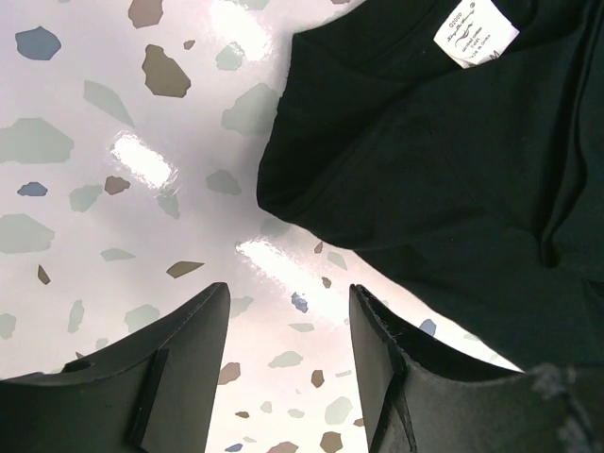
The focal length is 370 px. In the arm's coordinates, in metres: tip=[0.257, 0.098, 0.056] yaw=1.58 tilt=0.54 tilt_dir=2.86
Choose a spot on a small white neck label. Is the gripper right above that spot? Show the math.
Small white neck label: pixel (475, 35)
Spot straight below the gripper: (275, 246)
Error right in the image: about 0.095 m
Error up in the image: about 0.103 m
Image right, in the arm's axes = (cos(yaw), sin(yaw)) = (cos(1.58), sin(1.58)) = (-0.009, 1.000)
Image up, in the arm's axes = (-sin(yaw), cos(yaw)) = (-1.000, -0.009)
Move = error right * image right + error up * image up = 0.095 * (-0.009, 1.000) + 0.103 * (-1.000, -0.009) = (-0.104, 0.094) m
New position = tip + move = (0.257, 0.098) + (-0.104, 0.094) = (0.153, 0.192) m
Length of the move = sqrt((-0.104)^2 + 0.094^2) = 0.140 m
Lined up (within 0.02 m)? 0.140 >= 0.02, so no
